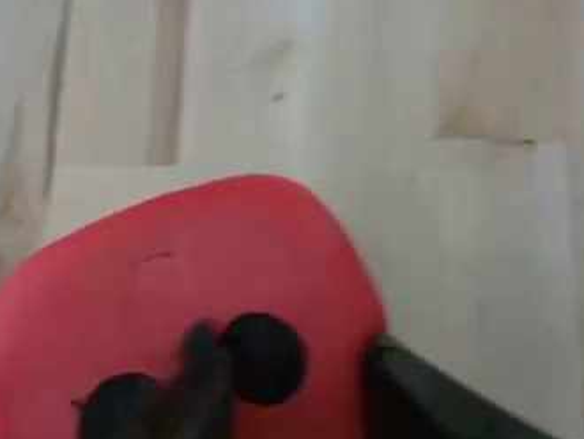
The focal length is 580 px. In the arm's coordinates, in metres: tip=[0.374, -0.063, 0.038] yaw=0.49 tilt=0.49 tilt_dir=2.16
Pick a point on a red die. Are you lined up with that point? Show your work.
Red die: at (174, 333)
Going straight down, the gripper lands at: (299, 360)
Gap right in the image ≈ -0.024 m
Gap up in the image ≈ 0.005 m
Image right, in the arm's axes = (cos(yaw), sin(yaw)) = (cos(0.49), sin(0.49)) = (0.882, 0.471)
Image up, in the arm's axes = (-sin(yaw), cos(yaw)) = (-0.471, 0.882)
Move = gap right × image right + gap up × image up = -0.024 × (0.882, 0.471) + 0.005 × (-0.471, 0.882) = (-0.024, -0.007) m
Target = tip + move = (0.374, -0.063) + (-0.024, -0.007) = (0.350, -0.070) m
Distance to move = √((-0.024)² + (-0.007)²) = 0.025 m
Lined up (within 0.02 m)? 0.025 ≥ 0.02, so no
